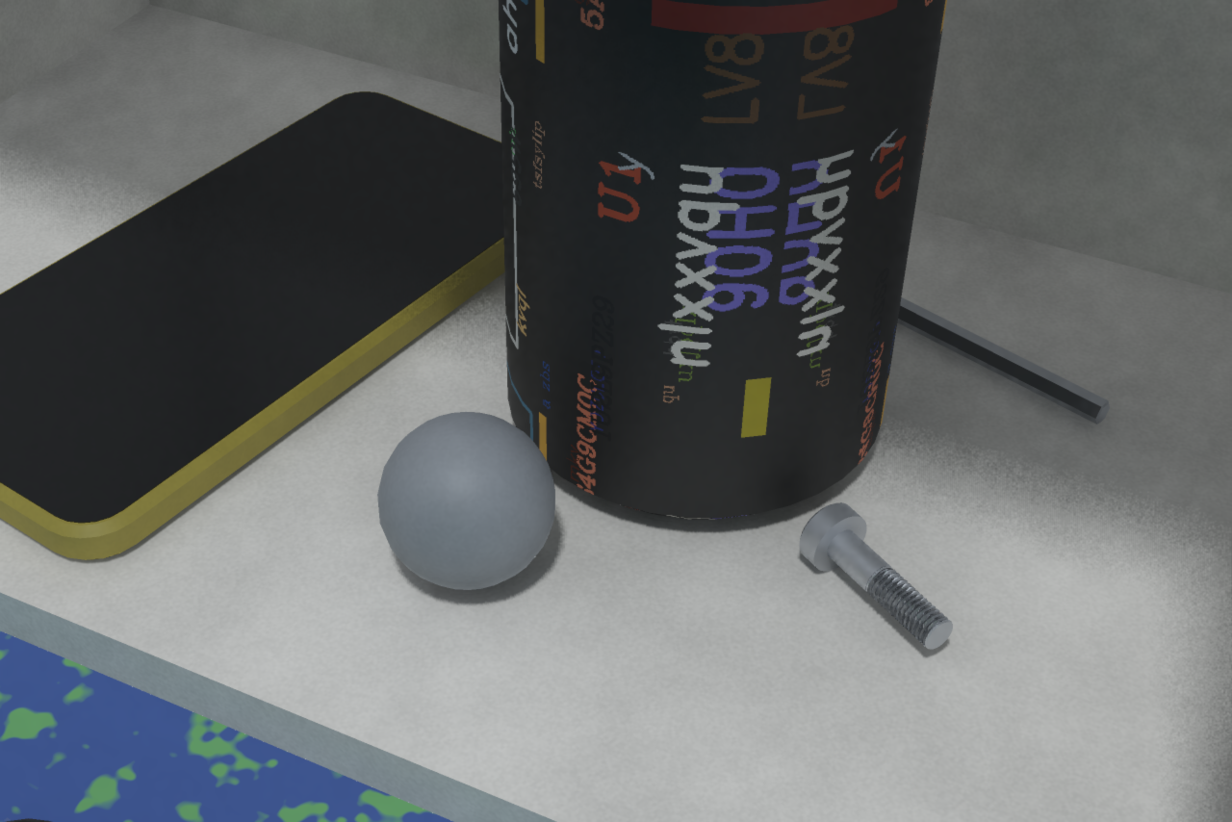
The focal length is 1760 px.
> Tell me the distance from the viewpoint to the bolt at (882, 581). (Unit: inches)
11.3
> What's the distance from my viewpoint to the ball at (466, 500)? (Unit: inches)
10.8
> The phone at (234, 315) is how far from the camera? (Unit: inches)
13.3
